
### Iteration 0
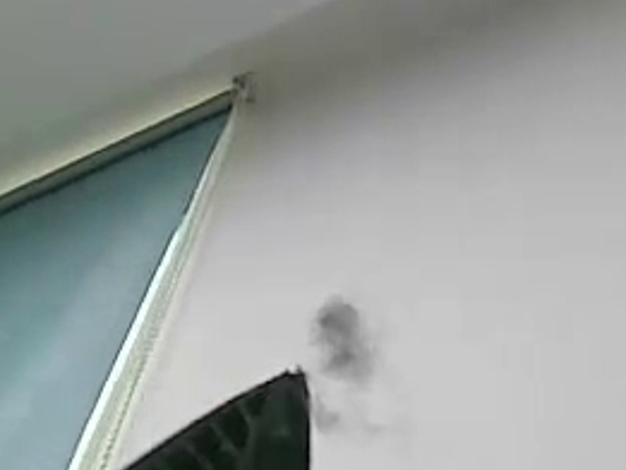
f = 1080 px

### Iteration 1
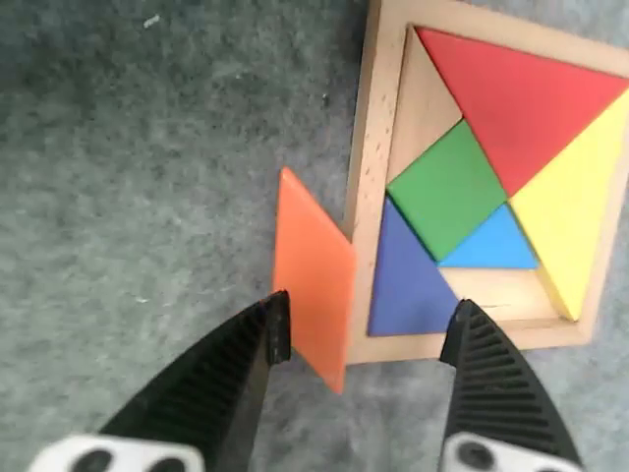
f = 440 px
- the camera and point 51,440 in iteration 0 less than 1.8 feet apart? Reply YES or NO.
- NO.
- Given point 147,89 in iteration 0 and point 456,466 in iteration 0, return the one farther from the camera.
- Point 147,89 in iteration 0.
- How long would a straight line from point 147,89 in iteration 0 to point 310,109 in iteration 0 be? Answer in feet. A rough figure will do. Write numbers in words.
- One foot.
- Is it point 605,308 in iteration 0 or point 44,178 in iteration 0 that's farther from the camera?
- Point 44,178 in iteration 0.
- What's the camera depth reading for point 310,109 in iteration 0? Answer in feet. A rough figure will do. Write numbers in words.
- Five feet.
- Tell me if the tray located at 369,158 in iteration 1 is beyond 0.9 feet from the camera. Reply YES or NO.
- NO.
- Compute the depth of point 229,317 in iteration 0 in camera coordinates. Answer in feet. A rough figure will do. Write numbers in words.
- Four feet.
